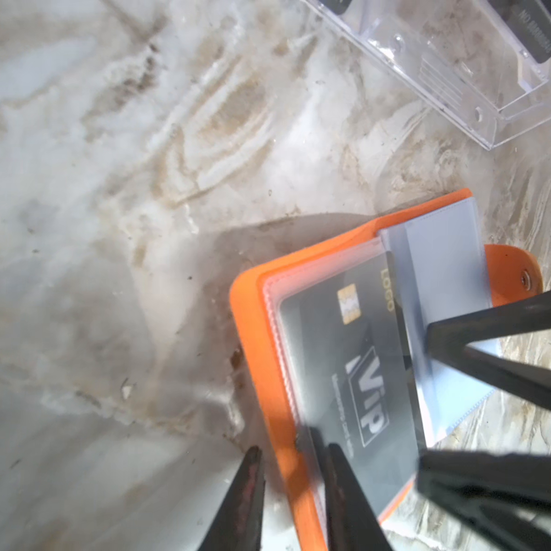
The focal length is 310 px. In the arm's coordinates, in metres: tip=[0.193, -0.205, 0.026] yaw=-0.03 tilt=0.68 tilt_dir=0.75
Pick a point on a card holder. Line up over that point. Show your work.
Card holder: pixel (255, 334)
Spot straight below the gripper: (291, 469)
Error right in the image ≈ -0.012 m
Error up in the image ≈ 0.039 m
Image right, in the arm's axes = (cos(yaw), sin(yaw)) = (cos(-0.03), sin(-0.03)) = (1.000, -0.030)
Image up, in the arm's axes = (-sin(yaw), cos(yaw)) = (0.030, 1.000)
Move = error right * image right + error up * image up = -0.012 * (1.000, -0.030) + 0.039 * (0.030, 1.000) = (-0.011, 0.039) m
Target = tip + move = (0.193, -0.205) + (-0.011, 0.039) = (0.182, -0.166) m
Distance to move = sqrt((-0.011)^2 + 0.039^2) = 0.041 m
Lined up before the move (within 0.02 m)? 0.041 >= 0.02, so no
